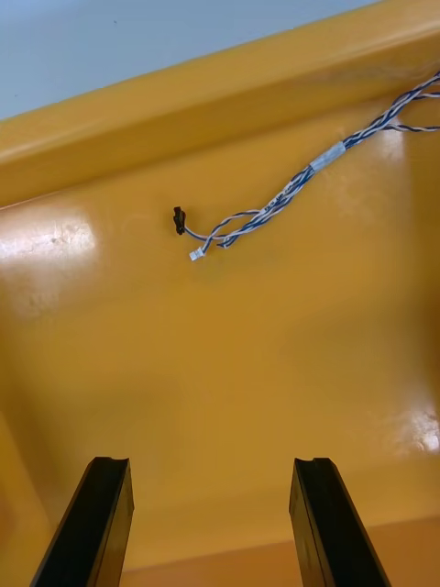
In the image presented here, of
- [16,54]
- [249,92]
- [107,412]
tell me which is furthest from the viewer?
[107,412]

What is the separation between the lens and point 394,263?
0.682ft

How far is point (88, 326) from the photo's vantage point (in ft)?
0.74

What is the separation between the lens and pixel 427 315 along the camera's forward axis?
0.21m

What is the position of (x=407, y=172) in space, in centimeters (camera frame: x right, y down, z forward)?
(10.7, -6.6, 19.7)

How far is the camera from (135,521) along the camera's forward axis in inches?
10.04

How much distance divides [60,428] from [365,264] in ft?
0.72

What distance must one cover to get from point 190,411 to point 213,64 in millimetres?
190

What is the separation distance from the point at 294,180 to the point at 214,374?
124 millimetres

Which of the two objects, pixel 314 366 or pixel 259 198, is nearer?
pixel 259 198

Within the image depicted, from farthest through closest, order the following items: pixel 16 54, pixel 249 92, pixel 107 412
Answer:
pixel 107 412 > pixel 16 54 > pixel 249 92

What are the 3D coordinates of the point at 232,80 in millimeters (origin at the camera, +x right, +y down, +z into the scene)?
(7, -78, 131)

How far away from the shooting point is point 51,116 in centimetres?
13.7

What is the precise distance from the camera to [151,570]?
26.1 cm

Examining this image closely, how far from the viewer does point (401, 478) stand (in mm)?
238

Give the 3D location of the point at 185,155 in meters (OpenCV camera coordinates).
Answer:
(-0.015, -0.076, 0.199)

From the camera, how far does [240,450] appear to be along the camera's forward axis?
23.8cm

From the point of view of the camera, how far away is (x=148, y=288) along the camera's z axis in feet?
0.71

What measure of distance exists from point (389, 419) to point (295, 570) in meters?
0.12

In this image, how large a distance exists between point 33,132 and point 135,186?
71mm

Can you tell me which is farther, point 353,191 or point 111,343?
point 111,343

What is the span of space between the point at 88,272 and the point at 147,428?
0.356 feet

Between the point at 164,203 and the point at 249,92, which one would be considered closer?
the point at 249,92
